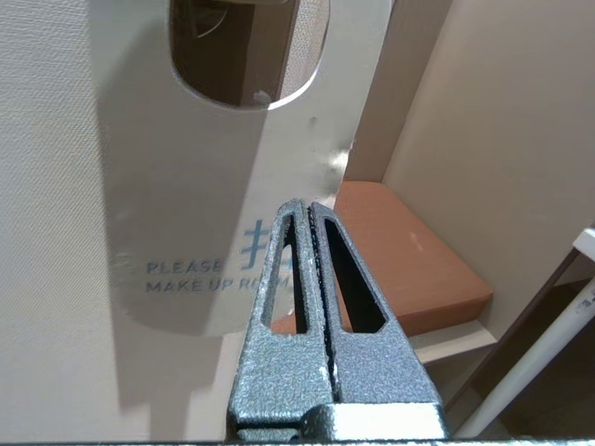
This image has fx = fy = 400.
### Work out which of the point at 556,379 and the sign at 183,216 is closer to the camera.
The sign at 183,216

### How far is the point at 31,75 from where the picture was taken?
Around 16.3 centimetres

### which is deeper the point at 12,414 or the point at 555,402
The point at 555,402

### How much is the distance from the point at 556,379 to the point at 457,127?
Around 100.8 centimetres

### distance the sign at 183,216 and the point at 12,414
Around 23.6 centimetres

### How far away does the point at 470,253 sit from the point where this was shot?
Around 91.7 centimetres

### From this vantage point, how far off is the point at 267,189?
Around 16.0 centimetres

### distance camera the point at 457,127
Around 92.2 centimetres

